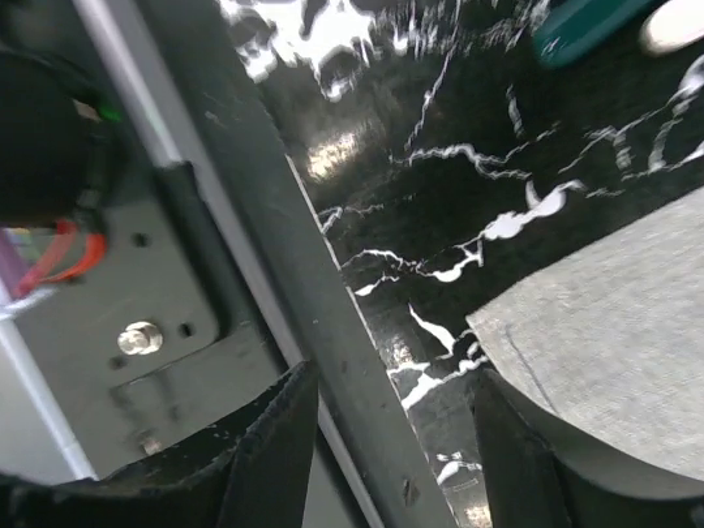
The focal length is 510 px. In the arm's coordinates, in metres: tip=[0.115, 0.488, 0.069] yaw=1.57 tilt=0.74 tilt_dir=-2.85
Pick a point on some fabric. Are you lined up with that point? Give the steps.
Fabric: at (661, 339)
Spot straight below the gripper: (425, 343)
Offset right in the picture ≈ 0.082 m
Offset up in the picture ≈ 0.005 m
Picture right, in the arm's axes = (cos(yaw), sin(yaw)) = (cos(1.57), sin(1.57)) = (0.001, 1.000)
Picture up, in the arm's axes = (-sin(yaw), cos(yaw)) = (-1.000, 0.001)
Move = offset right · picture right + offset up · picture up = 0.082 · (0.001, 1.000) + 0.005 · (-1.000, 0.001) = (-0.005, 0.082) m
Target = tip + move = (0.115, 0.488) + (-0.005, 0.082) = (0.110, 0.570) m
Distance to move = √((-0.005)² + 0.082²) = 0.082 m
Lined up (within 0.02 m)? 0.082 ≥ 0.02, so no
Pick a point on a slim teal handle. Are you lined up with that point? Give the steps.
Slim teal handle: at (587, 20)
Spot straight below the gripper: (425, 343)
Offset right in the picture ≈ 0.052 m
Offset up in the picture ≈ 0.104 m
Picture right, in the arm's axes = (cos(yaw), sin(yaw)) = (cos(1.57), sin(1.57)) = (0.001, 1.000)
Picture up, in the arm's axes = (-sin(yaw), cos(yaw)) = (-1.000, 0.001)
Move = offset right · picture right + offset up · picture up = 0.052 · (0.001, 1.000) + 0.104 · (-1.000, 0.001) = (-0.104, 0.052) m
Target = tip + move = (0.115, 0.488) + (-0.104, 0.052) = (0.011, 0.540) m
Distance to move = √((-0.104)² + 0.052²) = 0.116 m
Lined up (within 0.02 m)? 0.116 ≥ 0.02, so no
